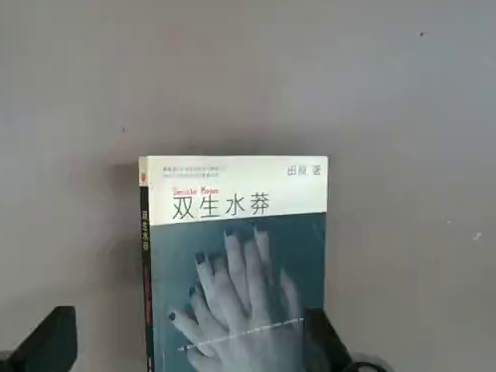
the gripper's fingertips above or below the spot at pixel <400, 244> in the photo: below
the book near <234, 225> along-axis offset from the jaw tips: 6.1 inches
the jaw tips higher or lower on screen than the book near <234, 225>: lower
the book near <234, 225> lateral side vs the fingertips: right
